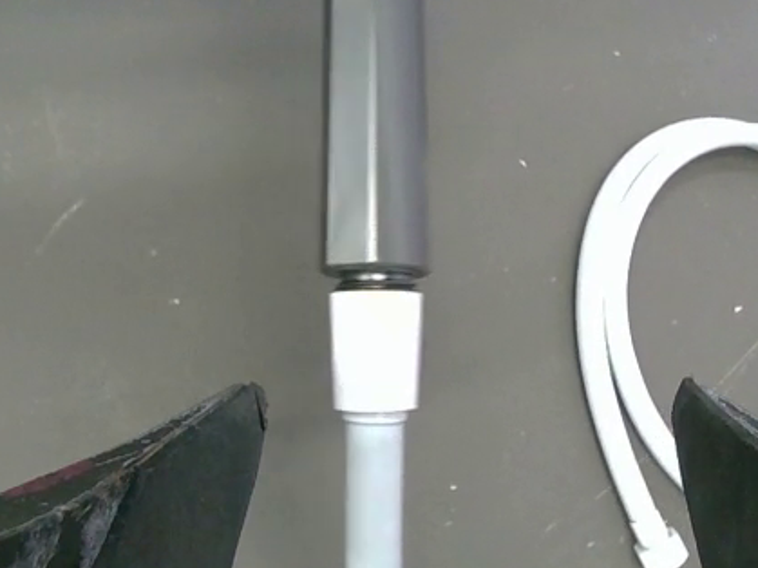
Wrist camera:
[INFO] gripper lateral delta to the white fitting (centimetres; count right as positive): -2.2
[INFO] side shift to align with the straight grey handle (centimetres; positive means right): -2.2
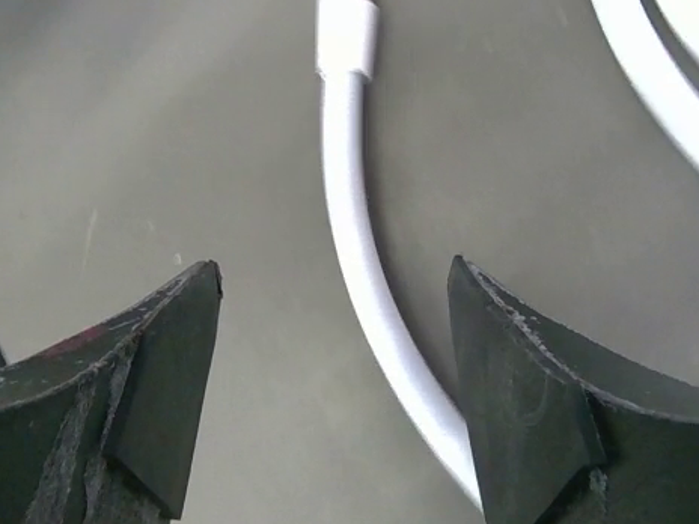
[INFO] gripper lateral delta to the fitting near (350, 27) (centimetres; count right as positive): 0.4
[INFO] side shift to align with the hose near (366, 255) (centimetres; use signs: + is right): 1.0
